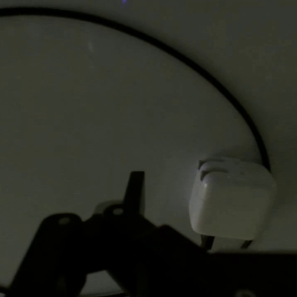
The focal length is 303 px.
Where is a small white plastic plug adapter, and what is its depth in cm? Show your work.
Pixel: (233, 202)
Edge pixels: (222, 238), (242, 159)
Apparent span = √((242 - 222)² + (238 - 159)²) = 81 px
Actual span ≈ 5.4 cm
Depth = focal length × actual span / apparent span = 303 × 5.4 / 81 = 20.2 cm
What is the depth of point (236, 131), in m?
0.19
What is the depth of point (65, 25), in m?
0.16
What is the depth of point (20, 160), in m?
0.20
